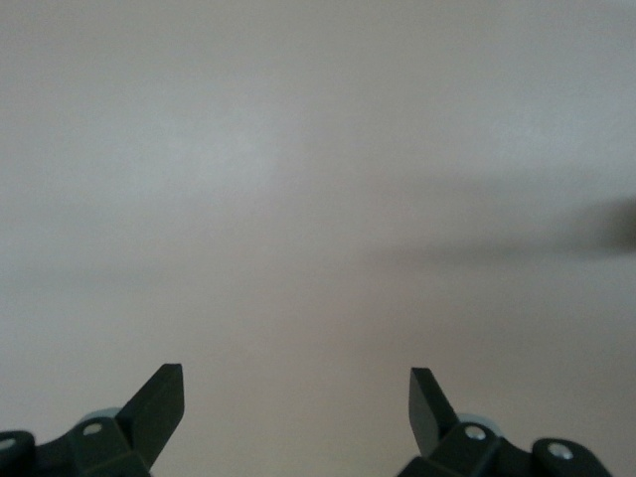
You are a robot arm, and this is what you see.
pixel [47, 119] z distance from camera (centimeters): 54.9
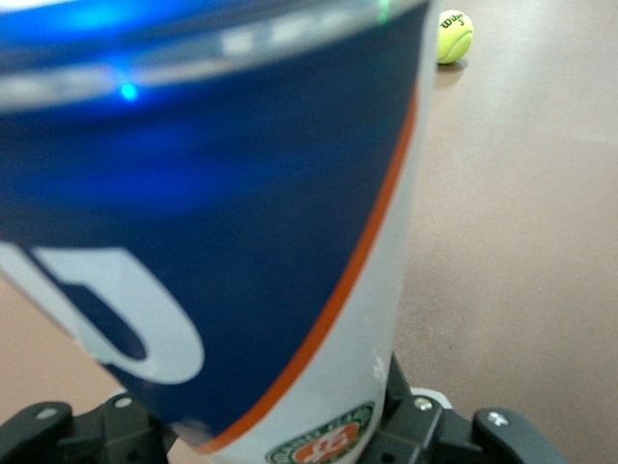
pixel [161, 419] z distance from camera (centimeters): 8.2
